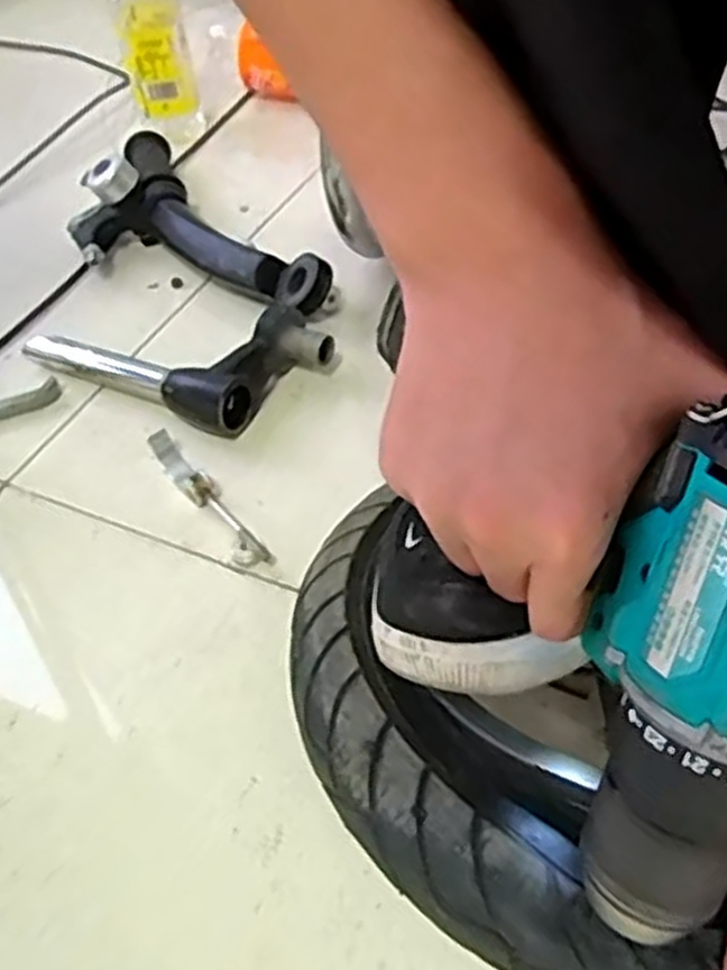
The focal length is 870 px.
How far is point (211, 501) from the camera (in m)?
0.49
